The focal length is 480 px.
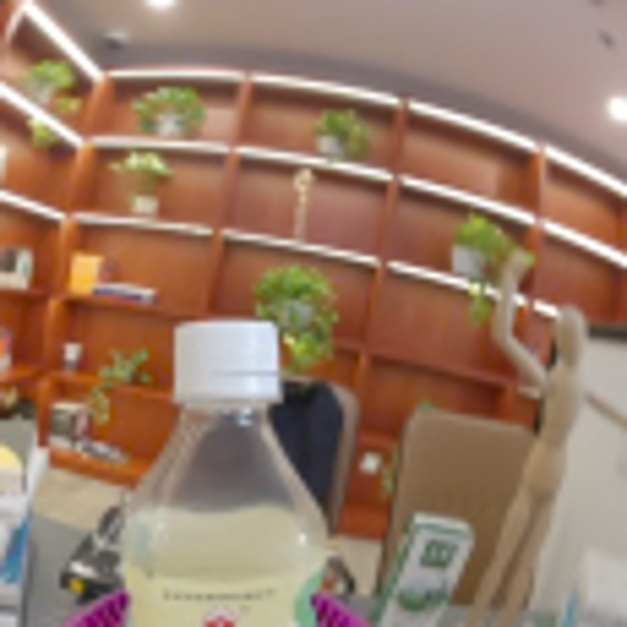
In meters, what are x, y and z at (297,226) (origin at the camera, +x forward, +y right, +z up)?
(2.288, -0.068, 0.424)

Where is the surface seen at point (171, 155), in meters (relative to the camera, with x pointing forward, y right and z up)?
(2.379, -0.712, 0.869)

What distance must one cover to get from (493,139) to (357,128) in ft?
2.548

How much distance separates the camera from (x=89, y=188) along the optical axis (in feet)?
7.701

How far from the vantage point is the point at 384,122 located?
7.840 ft

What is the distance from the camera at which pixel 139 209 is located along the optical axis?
2277 mm

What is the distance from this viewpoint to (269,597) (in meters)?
0.095

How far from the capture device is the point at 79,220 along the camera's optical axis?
7.518 feet

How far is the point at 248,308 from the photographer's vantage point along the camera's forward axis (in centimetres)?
239.6

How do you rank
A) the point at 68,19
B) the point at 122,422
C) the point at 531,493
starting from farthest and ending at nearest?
the point at 122,422, the point at 68,19, the point at 531,493

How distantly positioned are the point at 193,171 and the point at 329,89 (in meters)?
0.831

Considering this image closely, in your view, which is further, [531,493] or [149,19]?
[149,19]

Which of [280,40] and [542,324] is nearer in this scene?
[280,40]

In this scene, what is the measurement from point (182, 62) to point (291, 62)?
1.864 ft

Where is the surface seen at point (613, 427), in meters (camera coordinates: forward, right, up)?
(0.915, 0.715, -0.218)

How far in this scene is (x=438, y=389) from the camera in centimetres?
248.1

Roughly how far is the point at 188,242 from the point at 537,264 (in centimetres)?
184.2

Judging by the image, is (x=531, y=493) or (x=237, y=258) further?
(x=237, y=258)

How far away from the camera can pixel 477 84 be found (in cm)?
213.0

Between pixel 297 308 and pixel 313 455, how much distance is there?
4.134 feet

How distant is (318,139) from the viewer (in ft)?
7.373

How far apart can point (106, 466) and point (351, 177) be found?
195.7 centimetres

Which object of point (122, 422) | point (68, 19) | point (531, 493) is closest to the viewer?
point (531, 493)
